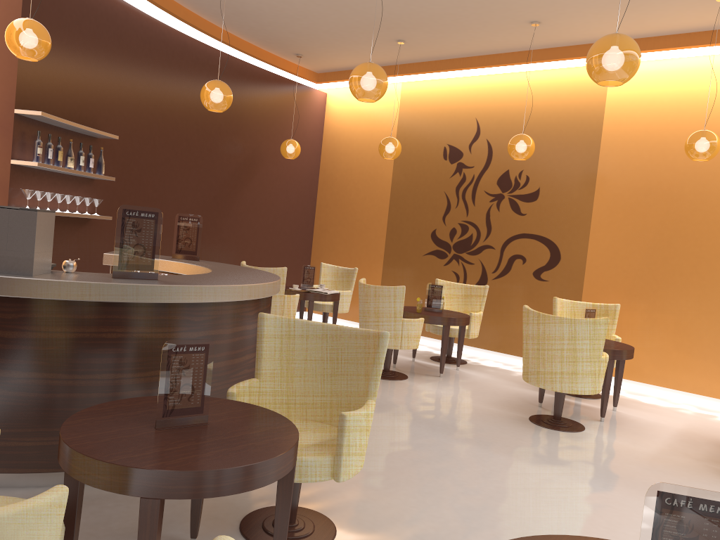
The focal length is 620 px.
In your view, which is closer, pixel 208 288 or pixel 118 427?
pixel 118 427

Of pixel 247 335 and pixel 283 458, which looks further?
pixel 247 335

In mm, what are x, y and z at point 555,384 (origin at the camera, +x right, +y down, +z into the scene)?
(1634, 960, 5205)

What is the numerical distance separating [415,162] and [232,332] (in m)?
6.02

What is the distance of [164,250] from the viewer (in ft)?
26.3

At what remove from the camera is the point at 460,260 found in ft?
29.0

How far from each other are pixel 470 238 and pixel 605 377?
3414 millimetres

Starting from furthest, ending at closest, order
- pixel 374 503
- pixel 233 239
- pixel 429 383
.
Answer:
pixel 233 239, pixel 429 383, pixel 374 503

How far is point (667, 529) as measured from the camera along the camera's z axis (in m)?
1.33

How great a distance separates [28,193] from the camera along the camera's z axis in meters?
5.58

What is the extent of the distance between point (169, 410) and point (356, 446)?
919 millimetres

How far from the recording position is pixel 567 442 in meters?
4.99

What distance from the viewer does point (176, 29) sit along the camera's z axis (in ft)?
26.3

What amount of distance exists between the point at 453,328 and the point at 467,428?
2694 mm

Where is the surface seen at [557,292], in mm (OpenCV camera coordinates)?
(2519, 283, 7965)

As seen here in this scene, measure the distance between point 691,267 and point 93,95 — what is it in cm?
682

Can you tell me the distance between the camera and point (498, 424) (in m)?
5.32

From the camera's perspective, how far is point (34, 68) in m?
5.71

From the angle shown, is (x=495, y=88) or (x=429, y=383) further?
(x=495, y=88)

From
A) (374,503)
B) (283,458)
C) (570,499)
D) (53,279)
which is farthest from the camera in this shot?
(570,499)

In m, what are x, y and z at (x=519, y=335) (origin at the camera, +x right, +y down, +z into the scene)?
(2.11, 0.87, 8.27)

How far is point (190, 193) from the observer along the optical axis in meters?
8.33

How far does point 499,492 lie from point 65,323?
2678mm
